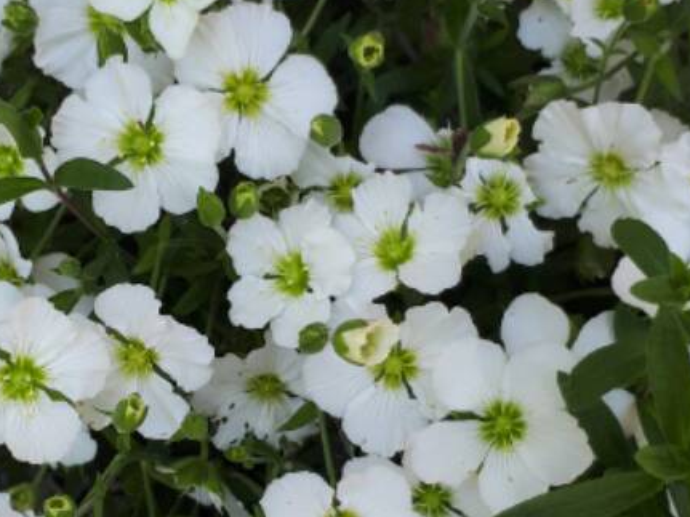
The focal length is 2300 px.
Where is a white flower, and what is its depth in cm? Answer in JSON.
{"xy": [258, 87], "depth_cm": 38.5}
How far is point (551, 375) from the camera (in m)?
0.365
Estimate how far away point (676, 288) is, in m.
0.361
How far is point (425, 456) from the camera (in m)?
0.367
